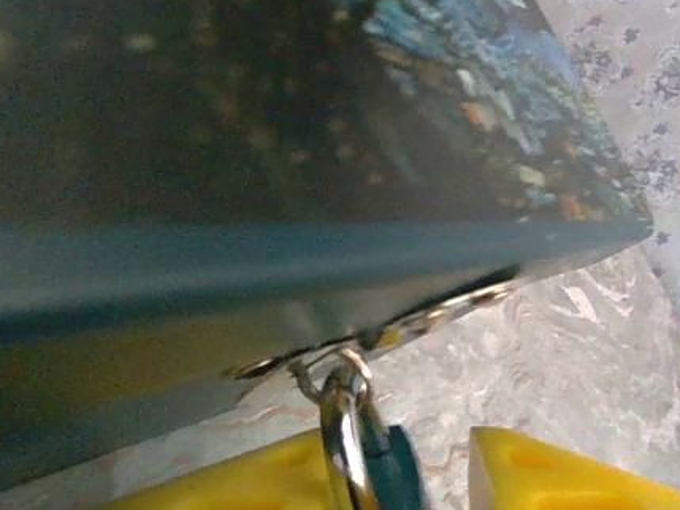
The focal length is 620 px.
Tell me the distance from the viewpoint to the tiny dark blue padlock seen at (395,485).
7.8 cm

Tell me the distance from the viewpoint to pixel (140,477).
10.1 cm

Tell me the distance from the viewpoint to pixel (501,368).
21.0 cm

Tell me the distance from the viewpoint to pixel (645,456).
27.7 cm

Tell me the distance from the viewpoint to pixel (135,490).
10.0 cm

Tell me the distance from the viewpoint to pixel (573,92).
11.6 cm

